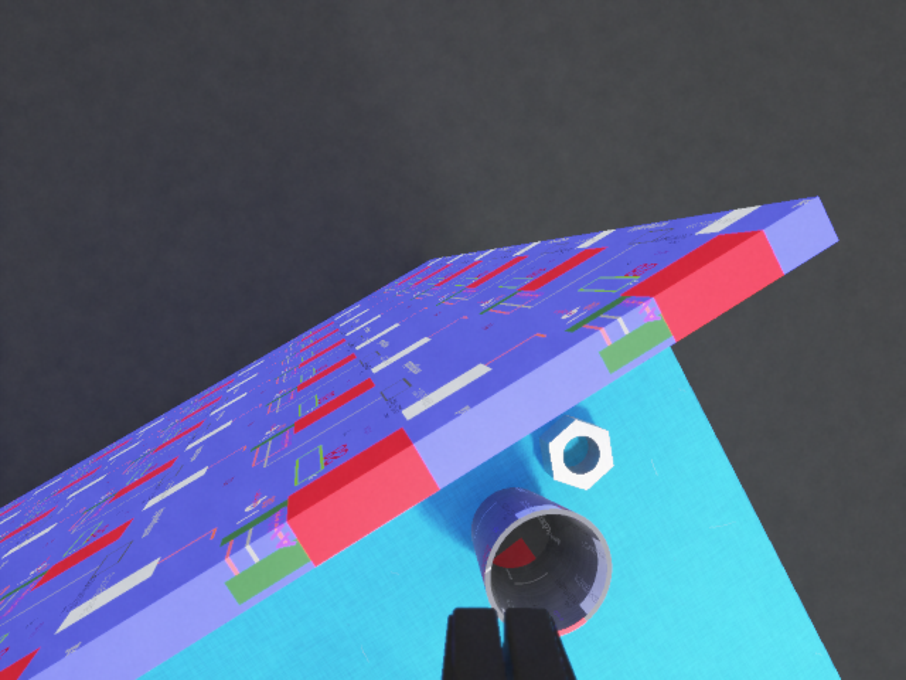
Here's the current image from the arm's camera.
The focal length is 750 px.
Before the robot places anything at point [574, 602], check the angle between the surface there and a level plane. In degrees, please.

83°

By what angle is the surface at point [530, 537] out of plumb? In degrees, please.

90°

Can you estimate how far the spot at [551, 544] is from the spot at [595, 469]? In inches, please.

2 inches

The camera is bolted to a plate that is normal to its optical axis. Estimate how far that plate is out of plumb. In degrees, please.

78°

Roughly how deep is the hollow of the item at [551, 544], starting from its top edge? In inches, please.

3 inches

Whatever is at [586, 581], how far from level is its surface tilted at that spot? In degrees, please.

83°

